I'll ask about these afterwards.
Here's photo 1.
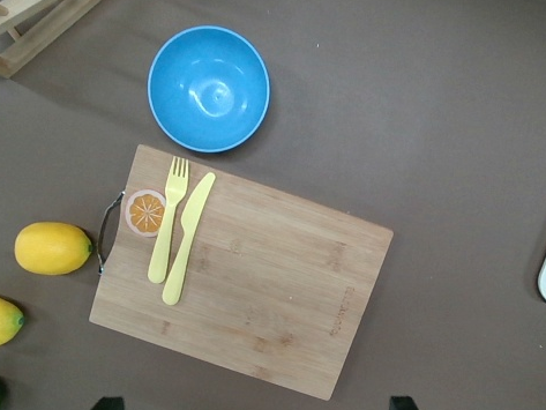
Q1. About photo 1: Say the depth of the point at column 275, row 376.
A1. 0.563 meters

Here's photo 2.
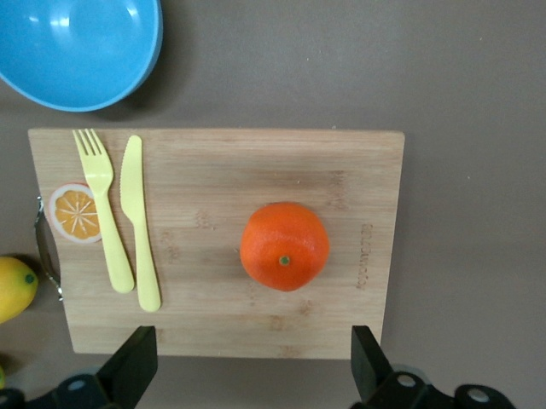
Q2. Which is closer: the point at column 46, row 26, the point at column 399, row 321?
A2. the point at column 46, row 26

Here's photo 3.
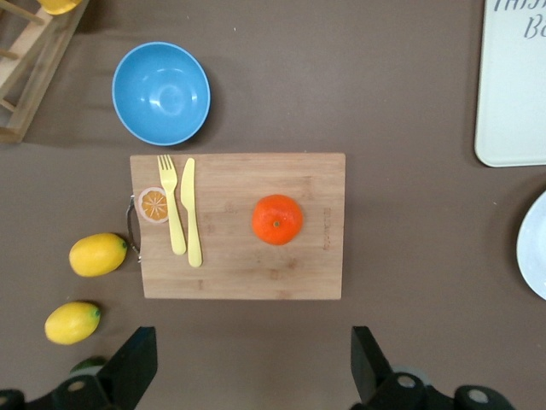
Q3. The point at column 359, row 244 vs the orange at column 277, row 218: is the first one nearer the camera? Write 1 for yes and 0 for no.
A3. 0

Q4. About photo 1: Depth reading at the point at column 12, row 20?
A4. 0.477 meters

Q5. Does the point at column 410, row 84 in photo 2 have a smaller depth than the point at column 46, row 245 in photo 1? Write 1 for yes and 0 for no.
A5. 1

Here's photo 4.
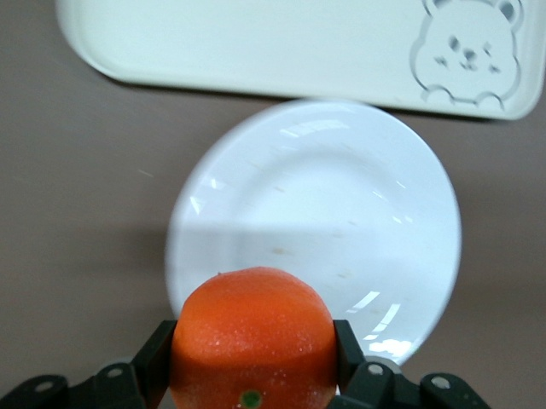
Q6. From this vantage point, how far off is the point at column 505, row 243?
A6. 0.327 meters

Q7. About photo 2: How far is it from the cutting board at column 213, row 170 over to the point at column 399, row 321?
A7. 0.250 meters

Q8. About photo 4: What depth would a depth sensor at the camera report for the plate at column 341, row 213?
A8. 0.271 meters

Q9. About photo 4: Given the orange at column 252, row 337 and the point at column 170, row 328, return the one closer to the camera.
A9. the orange at column 252, row 337

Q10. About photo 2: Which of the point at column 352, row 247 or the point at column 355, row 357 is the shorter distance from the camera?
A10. the point at column 355, row 357

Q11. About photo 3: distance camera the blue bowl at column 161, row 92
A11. 0.483 meters

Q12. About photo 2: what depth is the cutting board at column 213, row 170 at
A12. 0.294 meters

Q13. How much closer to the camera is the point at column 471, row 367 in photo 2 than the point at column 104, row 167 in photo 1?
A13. 0.200 meters

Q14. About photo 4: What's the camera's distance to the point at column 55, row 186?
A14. 0.217 meters

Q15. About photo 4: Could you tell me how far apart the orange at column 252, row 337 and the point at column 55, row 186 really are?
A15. 0.178 meters

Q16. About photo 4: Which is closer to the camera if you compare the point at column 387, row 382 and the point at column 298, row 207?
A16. the point at column 387, row 382

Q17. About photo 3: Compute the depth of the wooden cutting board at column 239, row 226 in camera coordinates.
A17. 0.521 meters

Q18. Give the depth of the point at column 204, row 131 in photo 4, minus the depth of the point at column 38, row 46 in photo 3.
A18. -0.198 meters

